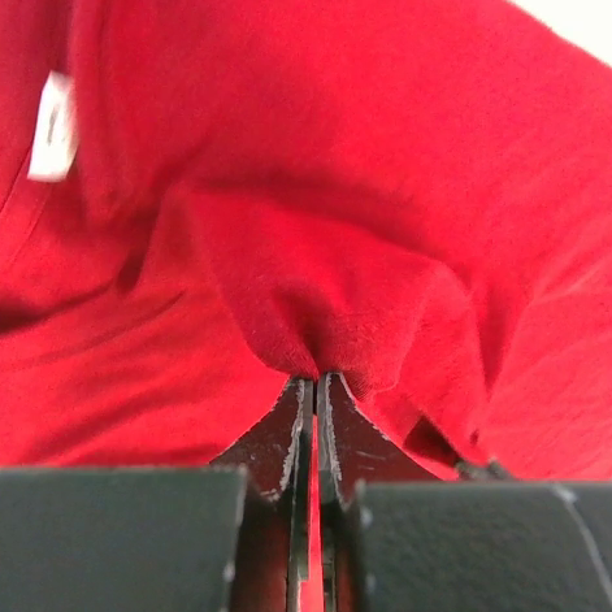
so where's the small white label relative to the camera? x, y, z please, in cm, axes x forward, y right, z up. [15.4, -8.1, 5.2]
